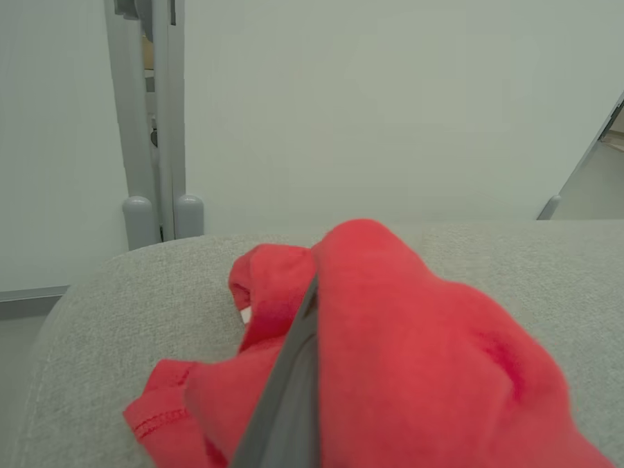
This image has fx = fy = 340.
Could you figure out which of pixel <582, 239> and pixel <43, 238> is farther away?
Between pixel <582, 239> and pixel <43, 238>, the greater distance from the camera belongs to pixel <43, 238>.
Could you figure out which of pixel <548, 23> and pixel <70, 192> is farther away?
Between pixel <548, 23> and pixel <70, 192>, the greater distance from the camera belongs to pixel <548, 23>.
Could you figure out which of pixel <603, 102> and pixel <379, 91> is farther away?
Between pixel <603, 102> and pixel <379, 91>, the greater distance from the camera belongs to pixel <603, 102>.
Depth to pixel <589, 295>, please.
From where the picture was taken, pixel <589, 295> is about 25.2 cm away.
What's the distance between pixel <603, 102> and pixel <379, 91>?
The distance separating pixel <603, 102> and pixel <379, 91> is roughly 55.4 cm.
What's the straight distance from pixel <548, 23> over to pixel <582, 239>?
The direct distance between pixel <548, 23> and pixel <582, 239> works out to 40.9 cm.
